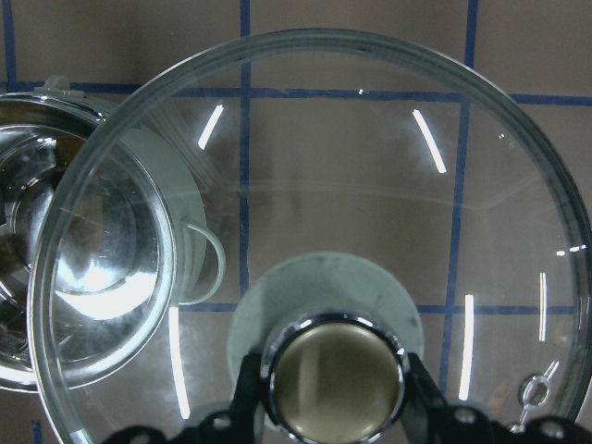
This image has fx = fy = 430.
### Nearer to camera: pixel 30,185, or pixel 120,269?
pixel 120,269

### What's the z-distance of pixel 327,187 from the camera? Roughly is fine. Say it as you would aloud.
eighteen inches

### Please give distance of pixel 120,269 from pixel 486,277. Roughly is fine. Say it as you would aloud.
fifteen inches

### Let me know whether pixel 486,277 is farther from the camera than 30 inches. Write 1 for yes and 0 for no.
0

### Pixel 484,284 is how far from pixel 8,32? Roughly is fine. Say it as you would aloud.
twenty-three inches

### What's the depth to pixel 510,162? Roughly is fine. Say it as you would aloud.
eighteen inches

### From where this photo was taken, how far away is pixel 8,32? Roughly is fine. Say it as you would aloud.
seventeen inches

